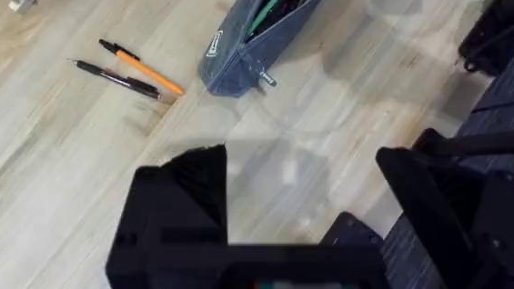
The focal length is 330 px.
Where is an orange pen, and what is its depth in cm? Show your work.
Position in the image: (124, 54)
Edge pixels: (99, 39), (183, 92)
Size in pixels = sqrt((183 - 99)^2 + (92 - 39)^2) = 99 px
Actual size: about 14.6 cm
Distance from the camera = focal length * actual size / size in pixels = 330 * 14.6 / 99 = 48.7 cm
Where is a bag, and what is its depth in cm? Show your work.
Position in the image: (239, 58)
Edge pixels: (231, 8), (291, 40)
Size in pixels = sqrt((291 - 231)^2 + (40 - 8)^2) = 68 px
Actual size: about 9.0 cm
Distance from the camera = focal length * actual size / size in pixels = 330 * 9.0 / 68 = 43.7 cm
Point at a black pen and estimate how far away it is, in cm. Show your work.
Position in the image: (137, 85)
Edge pixels: (70, 59), (160, 95)
Size in pixels = sqrt((160 - 70)^2 + (95 - 59)^2) = 97 px
Actual size: about 14.6 cm
Distance from the camera = focal length * actual size / size in pixels = 330 * 14.6 / 97 = 49.7 cm
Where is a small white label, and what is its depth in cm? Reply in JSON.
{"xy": [213, 52], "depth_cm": 44.3}
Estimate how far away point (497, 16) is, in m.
0.494
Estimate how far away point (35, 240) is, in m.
0.460
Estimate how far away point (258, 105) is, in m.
0.487
